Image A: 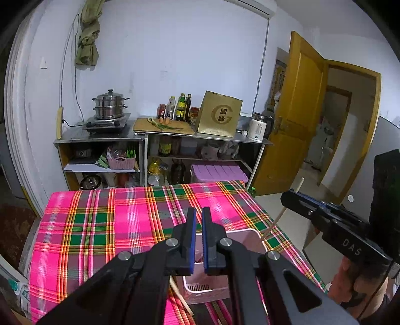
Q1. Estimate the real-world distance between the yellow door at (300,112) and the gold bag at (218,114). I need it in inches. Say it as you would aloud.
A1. forty inches

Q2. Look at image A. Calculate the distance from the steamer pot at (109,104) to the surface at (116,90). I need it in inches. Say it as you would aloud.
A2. thirteen inches

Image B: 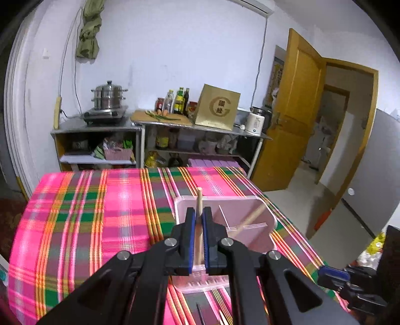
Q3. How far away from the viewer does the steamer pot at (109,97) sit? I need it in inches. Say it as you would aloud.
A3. thirty-five inches

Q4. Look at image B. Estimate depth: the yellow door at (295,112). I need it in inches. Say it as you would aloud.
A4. fifty-two inches

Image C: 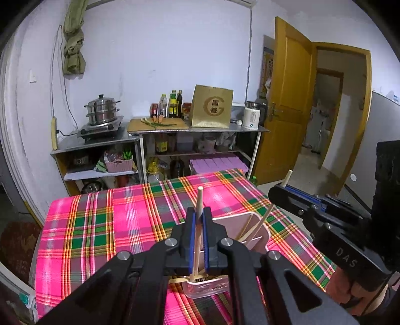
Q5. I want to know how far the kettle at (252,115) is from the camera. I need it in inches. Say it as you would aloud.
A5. forty-six inches

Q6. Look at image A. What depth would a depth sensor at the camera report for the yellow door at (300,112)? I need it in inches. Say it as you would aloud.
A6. fifty-one inches

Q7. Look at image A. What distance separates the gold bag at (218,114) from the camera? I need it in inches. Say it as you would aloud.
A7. forty-one inches

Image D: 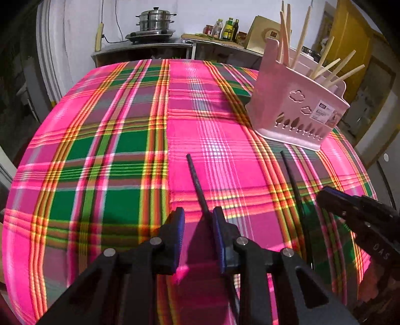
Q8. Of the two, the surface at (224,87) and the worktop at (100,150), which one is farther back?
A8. the surface at (224,87)

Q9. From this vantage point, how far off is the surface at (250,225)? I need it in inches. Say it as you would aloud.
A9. five inches

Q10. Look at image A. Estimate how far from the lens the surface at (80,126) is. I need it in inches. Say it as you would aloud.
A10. thirty-nine inches

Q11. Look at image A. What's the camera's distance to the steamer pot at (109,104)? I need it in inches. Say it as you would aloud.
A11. thirty-six inches

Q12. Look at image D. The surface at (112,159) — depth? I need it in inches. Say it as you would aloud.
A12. six inches

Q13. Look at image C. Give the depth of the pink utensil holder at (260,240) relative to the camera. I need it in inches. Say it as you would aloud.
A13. nine inches

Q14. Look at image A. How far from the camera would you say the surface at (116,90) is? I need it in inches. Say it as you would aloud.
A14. forty-four inches

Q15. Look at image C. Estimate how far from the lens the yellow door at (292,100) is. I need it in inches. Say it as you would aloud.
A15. fifty-one inches

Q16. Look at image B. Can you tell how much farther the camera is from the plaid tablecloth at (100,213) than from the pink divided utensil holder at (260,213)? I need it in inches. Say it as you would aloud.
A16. three inches

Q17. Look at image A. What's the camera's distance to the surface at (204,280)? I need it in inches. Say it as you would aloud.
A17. ten inches

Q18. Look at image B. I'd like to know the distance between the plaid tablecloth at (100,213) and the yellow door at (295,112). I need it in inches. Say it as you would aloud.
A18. seventy inches

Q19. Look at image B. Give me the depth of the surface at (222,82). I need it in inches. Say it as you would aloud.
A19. fifty-three inches

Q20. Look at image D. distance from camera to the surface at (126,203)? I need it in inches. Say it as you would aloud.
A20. five inches

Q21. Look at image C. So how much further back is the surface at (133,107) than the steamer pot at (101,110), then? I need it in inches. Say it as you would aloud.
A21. fourteen inches

